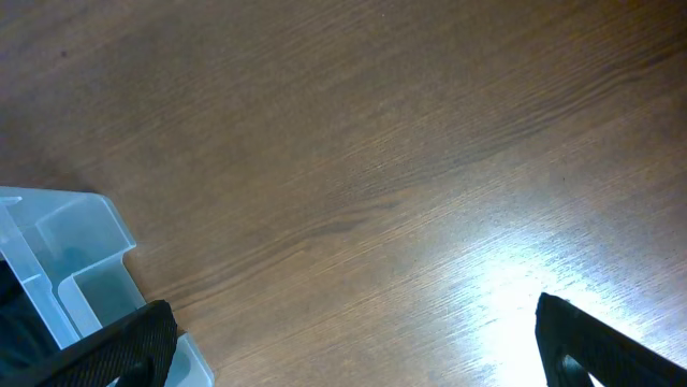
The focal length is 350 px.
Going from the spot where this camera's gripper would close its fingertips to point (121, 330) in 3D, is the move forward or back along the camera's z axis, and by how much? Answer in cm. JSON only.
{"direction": "back", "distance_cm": 2.0}

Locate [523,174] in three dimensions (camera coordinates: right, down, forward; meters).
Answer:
(0.184, -0.018, 0.349)

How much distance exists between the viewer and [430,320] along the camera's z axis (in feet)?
1.16

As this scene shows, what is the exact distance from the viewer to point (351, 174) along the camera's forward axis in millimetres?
350

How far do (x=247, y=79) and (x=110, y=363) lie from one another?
31.7 cm

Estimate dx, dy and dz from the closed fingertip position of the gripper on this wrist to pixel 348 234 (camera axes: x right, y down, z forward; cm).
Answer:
(0.8, 0.8, 25.7)

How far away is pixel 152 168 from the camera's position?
0.35 meters

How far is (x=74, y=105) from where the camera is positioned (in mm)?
349

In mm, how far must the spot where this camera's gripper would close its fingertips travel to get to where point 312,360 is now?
297

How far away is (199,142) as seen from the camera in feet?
1.15

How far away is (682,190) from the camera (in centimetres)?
34.9

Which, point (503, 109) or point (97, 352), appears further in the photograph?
point (503, 109)

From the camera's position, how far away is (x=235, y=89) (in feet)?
1.14

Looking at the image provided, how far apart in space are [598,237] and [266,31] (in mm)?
393

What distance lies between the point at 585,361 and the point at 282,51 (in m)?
0.34

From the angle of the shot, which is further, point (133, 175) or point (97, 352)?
point (133, 175)

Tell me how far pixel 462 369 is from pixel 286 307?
192mm

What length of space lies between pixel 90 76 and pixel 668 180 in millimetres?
592

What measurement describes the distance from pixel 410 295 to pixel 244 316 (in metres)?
0.17

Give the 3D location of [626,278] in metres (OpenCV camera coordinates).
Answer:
(0.292, 0.089, 0.352)

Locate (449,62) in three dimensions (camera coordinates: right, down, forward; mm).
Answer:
(108, -128, 345)

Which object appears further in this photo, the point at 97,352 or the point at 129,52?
the point at 129,52

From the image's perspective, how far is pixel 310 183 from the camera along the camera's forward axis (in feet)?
1.15

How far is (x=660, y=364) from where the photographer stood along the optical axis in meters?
0.06

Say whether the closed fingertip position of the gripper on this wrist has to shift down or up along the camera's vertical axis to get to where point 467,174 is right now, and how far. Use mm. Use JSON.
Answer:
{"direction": "up", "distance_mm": 52}
